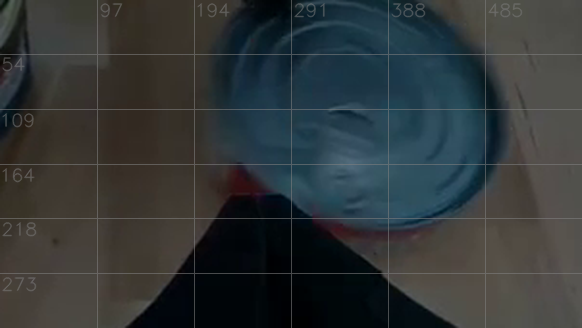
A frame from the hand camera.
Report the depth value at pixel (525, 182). 224mm
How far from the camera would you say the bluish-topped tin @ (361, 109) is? 182mm
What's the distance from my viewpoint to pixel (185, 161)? 195mm
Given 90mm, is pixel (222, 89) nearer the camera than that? no
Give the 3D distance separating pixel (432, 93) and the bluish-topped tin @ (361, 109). 23mm
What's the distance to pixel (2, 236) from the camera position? 169mm
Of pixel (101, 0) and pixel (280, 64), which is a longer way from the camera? pixel (101, 0)
